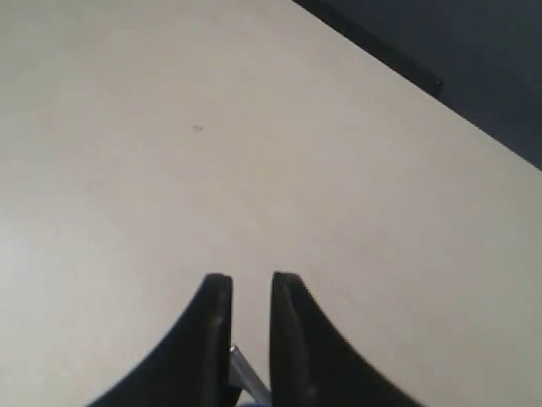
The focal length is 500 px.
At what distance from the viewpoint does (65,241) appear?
0.30m

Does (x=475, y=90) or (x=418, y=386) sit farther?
(x=475, y=90)

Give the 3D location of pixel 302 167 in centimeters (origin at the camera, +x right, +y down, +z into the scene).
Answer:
(2.3, -2.6, 36.5)

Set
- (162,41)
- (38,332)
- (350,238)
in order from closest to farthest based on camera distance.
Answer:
(38,332) → (350,238) → (162,41)

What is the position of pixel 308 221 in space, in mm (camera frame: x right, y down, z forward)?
(25, 12, 333)

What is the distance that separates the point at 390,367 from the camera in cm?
27.7

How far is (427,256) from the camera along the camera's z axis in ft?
1.08

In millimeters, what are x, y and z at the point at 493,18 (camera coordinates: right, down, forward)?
(294, -245, 667)

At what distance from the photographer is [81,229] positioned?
0.30m

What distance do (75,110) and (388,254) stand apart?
24.9 centimetres

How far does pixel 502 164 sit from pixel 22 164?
1.155 ft

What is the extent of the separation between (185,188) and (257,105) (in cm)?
10.9

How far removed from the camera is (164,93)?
15.70 inches

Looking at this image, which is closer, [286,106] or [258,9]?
[286,106]

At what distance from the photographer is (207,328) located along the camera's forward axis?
9.1 cm

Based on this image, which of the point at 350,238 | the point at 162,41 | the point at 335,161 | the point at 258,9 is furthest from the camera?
the point at 258,9

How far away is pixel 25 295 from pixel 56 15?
0.957 ft

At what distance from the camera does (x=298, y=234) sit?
1.067ft

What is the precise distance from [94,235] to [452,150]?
27.6cm

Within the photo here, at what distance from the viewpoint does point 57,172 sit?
330mm

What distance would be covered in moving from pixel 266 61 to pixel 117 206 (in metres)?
0.21

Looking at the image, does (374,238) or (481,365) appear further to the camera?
(374,238)

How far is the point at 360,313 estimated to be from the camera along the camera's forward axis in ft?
0.97
